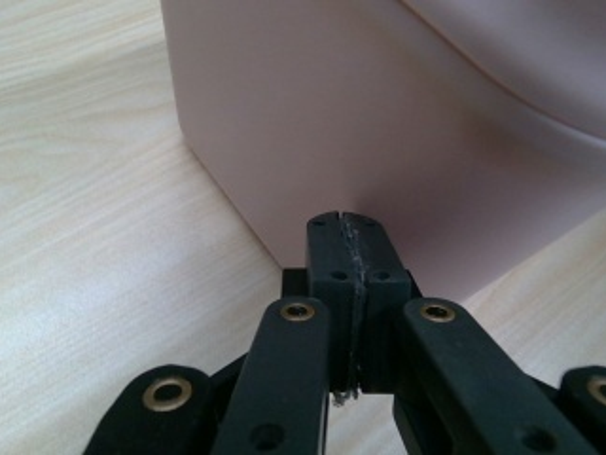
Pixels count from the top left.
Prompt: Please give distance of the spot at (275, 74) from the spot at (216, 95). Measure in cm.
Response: 5.4

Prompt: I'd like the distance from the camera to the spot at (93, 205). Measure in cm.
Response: 17.9

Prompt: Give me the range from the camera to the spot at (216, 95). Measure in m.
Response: 0.144

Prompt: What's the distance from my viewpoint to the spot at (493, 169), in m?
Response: 0.069

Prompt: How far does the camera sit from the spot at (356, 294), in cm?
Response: 8.0

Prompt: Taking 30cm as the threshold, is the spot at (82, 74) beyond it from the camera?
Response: No

